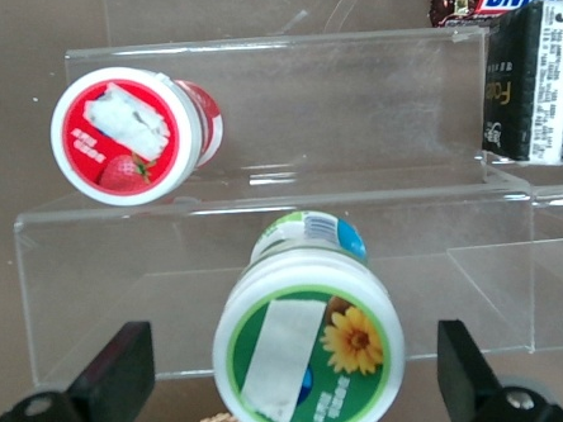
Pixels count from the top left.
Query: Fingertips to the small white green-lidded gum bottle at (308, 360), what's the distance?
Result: The small white green-lidded gum bottle at (308, 360) is 2.2 cm away.
